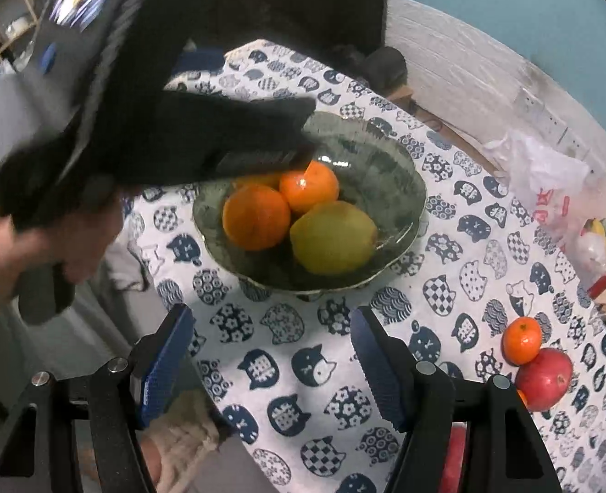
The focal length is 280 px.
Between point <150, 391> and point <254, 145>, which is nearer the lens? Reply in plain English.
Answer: Point <150, 391>.
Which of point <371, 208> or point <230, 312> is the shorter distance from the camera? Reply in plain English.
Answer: Point <230, 312> is closest.
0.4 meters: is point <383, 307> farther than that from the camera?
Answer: no
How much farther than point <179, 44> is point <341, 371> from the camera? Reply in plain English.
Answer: 0.168 meters.
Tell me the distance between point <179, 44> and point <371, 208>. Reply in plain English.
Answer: Straight line: 0.288 meters.
